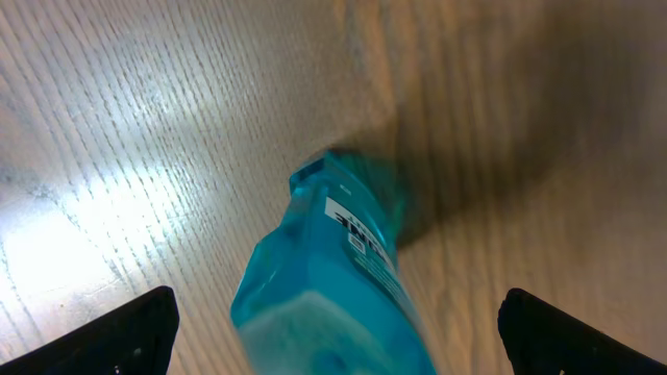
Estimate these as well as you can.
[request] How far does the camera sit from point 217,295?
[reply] 21.9 cm
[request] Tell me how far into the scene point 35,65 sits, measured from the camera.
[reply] 18.1 cm
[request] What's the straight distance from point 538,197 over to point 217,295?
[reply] 20.9 cm
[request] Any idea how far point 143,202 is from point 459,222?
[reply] 19.1 cm
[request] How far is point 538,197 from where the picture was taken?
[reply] 20.0 cm
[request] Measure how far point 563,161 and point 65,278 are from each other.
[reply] 31.7 cm
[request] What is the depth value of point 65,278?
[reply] 21.7 cm
